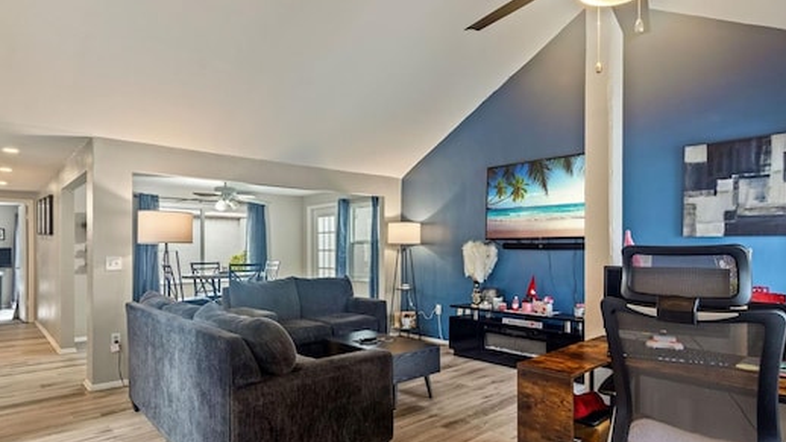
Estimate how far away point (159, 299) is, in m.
3.436
